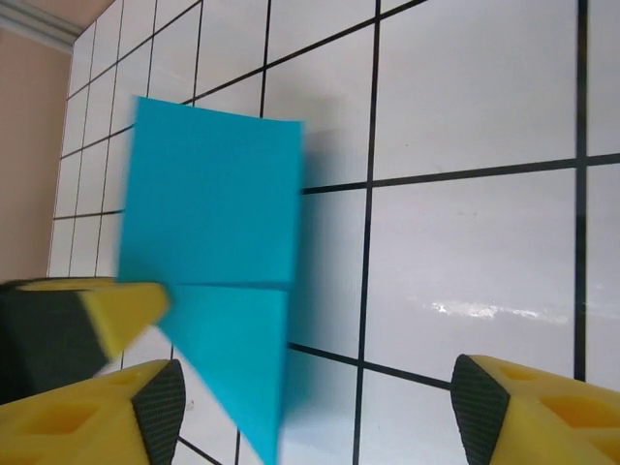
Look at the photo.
How far ahead of your fingertips is the paper at <213, 213>, counting only the way the gripper faces in centimetres? ~12.1 cm
Are the gripper and the paper at <213, 213> aligned to within 3.1 cm? no
